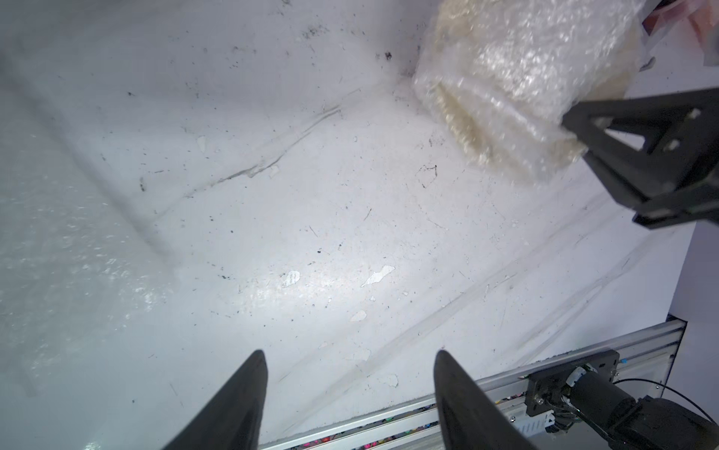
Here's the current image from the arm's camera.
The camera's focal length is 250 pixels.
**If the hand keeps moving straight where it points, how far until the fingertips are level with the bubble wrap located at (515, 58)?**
12.1 cm.

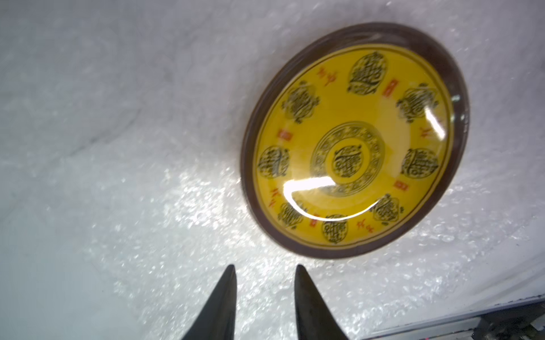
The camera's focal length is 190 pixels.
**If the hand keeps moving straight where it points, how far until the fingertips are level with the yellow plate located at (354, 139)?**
6.7 cm.

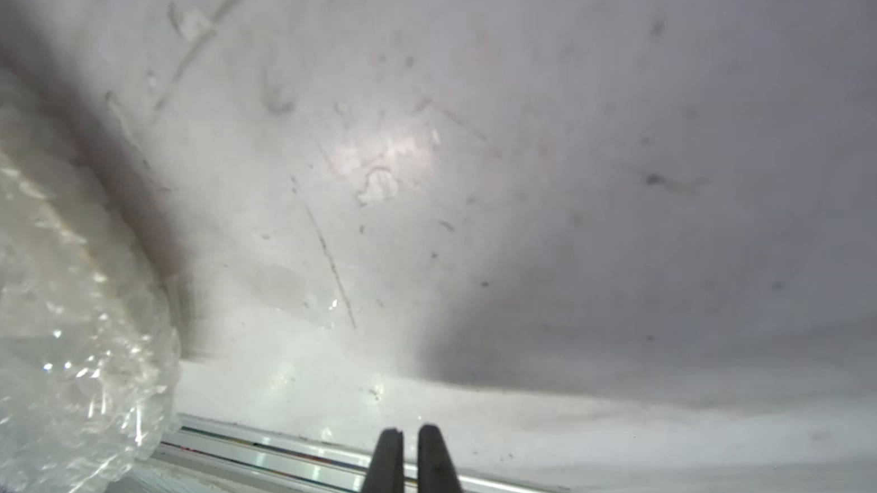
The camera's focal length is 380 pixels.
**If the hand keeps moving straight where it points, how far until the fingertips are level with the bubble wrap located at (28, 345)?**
1.7 cm.

